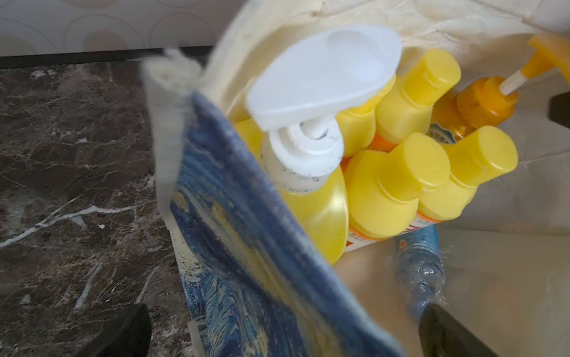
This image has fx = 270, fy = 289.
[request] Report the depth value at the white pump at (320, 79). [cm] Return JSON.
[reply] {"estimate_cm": 7.2}
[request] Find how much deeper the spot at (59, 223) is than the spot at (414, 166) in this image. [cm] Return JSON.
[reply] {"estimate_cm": 15.6}
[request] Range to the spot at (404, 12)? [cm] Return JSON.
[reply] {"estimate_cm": 16.0}
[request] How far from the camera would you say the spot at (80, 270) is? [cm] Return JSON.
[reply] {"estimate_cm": 28.1}
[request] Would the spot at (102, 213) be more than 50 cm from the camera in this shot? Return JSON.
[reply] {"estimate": false}
